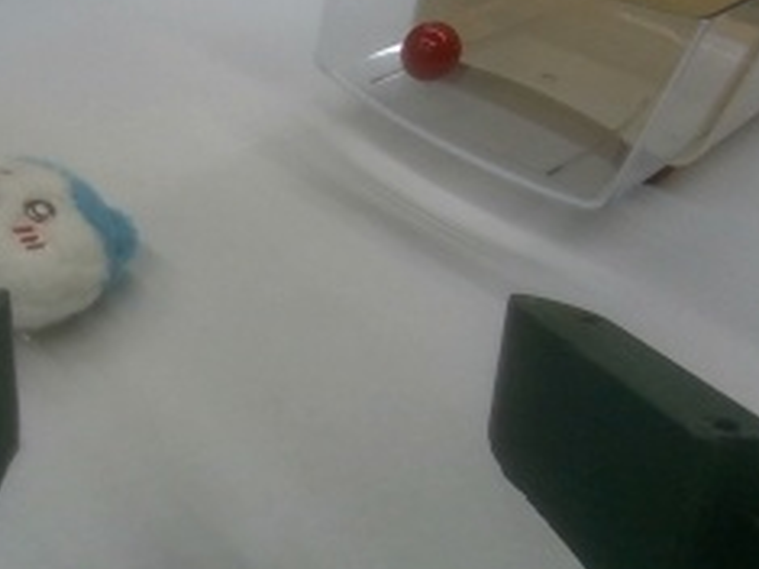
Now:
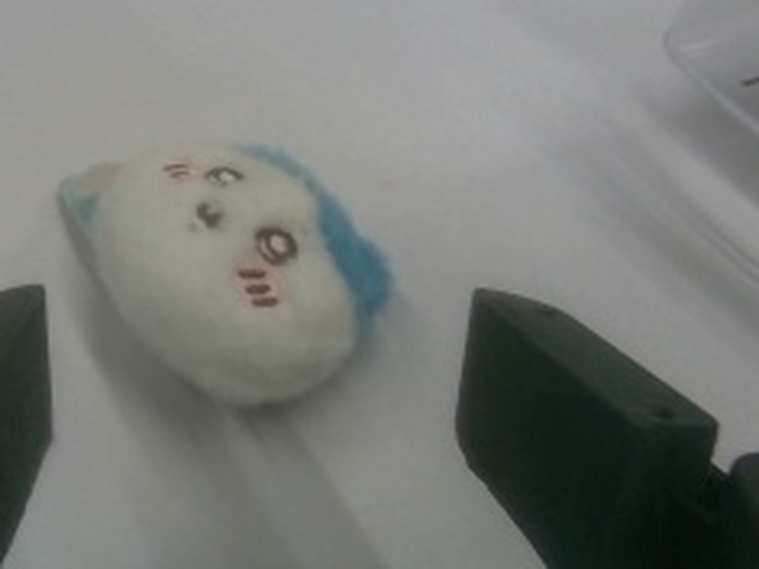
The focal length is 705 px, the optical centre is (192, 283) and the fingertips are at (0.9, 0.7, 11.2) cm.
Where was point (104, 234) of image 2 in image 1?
out of view
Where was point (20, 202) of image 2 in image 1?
out of view
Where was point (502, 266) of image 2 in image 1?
[232, 227]
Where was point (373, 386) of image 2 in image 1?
[141, 316]
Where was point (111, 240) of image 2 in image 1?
out of view
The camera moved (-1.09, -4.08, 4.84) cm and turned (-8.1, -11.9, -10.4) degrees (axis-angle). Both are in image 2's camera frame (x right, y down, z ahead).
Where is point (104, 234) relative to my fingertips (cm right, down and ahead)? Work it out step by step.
Same point in image 1: out of view, so can't triangulate
Estimated depth ≈ 14.3 cm
Right of the camera = (x - centre x) × depth / focal length = (104 - 192) × 14.3 / 705 = -1.8 cm
Down from the camera = (y - centre y) × depth / focal length = (234 - 283) × 14.3 / 705 = -1.0 cm
From the fingertips = (right, down, depth) - fingertips = (-1.8, -1.0, 14.3) - (0.9, 0.7, 11.2) = (-2.7, -1.7, 3.1) cm
Would closing now pinch that exact spot? no
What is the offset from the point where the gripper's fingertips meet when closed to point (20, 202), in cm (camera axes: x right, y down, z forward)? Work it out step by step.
Same point in image 1: out of view, so can't triangulate
Estimated depth ≈ 18.5 cm
Right of the camera = (x - centre x) × depth / focal length = (20 - 192) × 18.5 / 705 = -4.5 cm
Down from the camera = (y - centre y) × depth / focal length = (202 - 283) × 18.5 / 705 = -2.1 cm
From the fingertips = (right, down, depth) - fingertips = (-4.5, -2.1, 18.5) - (0.9, 0.7, 11.2) = (-5.4, -2.8, 7.3) cm
Would closing now pinch that exact spot? no
